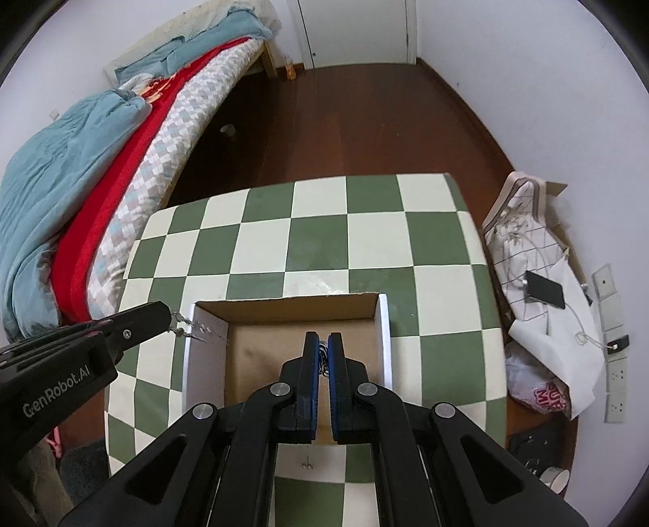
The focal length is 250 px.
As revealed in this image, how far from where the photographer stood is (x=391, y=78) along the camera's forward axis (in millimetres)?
1307

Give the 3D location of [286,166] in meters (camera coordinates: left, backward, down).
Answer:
(0.157, -1.010, -0.474)

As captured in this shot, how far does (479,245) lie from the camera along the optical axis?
0.887ft

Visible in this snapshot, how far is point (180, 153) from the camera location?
534mm

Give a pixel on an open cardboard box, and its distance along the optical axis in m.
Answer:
[383, 324], 0.184 m

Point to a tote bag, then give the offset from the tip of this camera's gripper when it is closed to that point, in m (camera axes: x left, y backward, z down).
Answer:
(523,243), offset (-0.523, -0.364, -0.119)

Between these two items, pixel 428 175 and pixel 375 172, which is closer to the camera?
pixel 428 175

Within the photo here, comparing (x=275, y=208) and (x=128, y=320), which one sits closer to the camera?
(x=128, y=320)

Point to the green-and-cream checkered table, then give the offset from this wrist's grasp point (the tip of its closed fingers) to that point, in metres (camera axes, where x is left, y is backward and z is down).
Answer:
[325,243], offset (-0.001, -0.173, -0.075)

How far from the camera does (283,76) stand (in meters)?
1.545

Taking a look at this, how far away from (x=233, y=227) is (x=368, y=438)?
1.080ft

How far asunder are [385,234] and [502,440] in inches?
11.28

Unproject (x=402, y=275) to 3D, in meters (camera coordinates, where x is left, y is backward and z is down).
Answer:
(-0.089, -0.271, 0.000)

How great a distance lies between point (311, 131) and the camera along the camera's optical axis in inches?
43.42

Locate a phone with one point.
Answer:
(544, 294)

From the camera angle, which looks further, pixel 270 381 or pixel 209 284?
pixel 209 284

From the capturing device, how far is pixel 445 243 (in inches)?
10.94

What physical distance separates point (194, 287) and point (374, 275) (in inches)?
9.19

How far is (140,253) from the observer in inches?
14.02

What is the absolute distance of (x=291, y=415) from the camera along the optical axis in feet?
0.228

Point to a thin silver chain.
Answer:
[178,330]

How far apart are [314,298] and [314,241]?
0.117m
